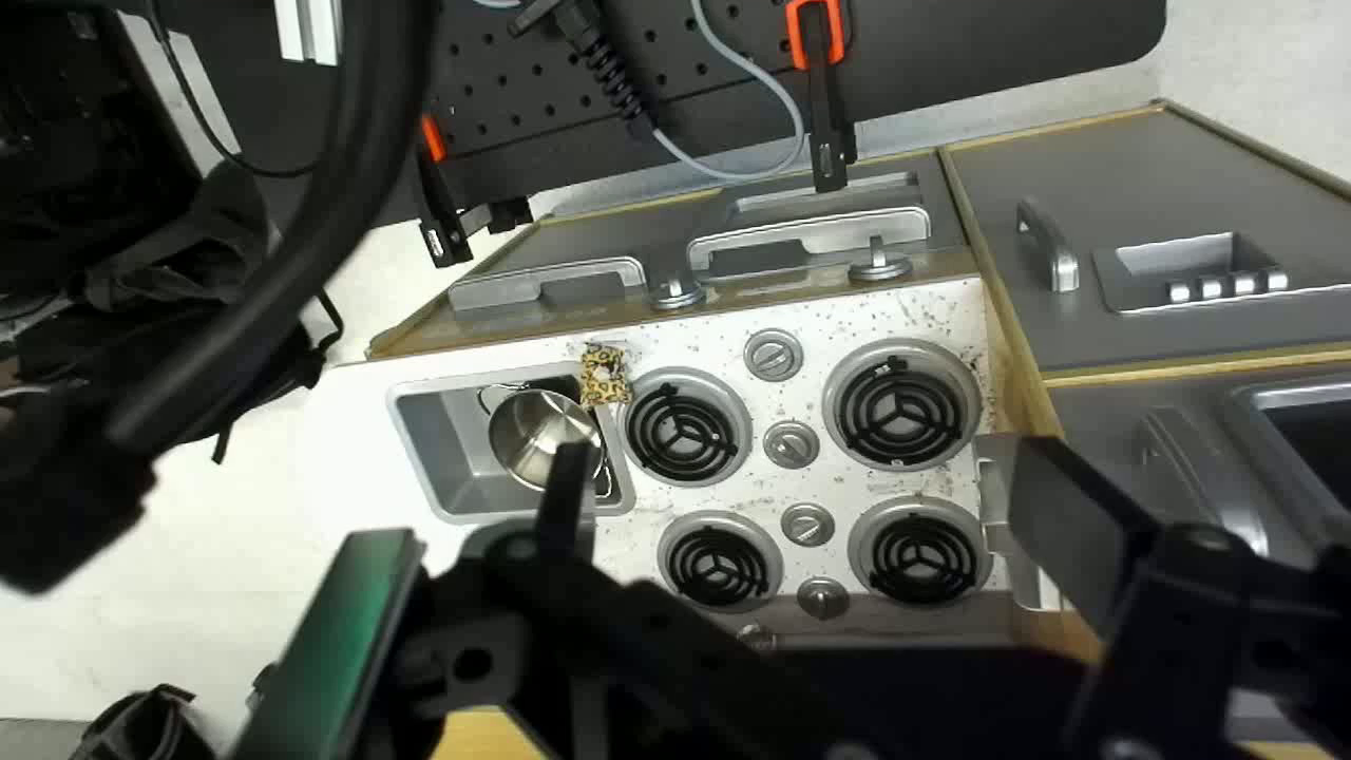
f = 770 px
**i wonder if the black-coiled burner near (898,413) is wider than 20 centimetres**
No.

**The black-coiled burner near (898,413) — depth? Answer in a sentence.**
The black-coiled burner near (898,413) sits about 67.8 centimetres away.

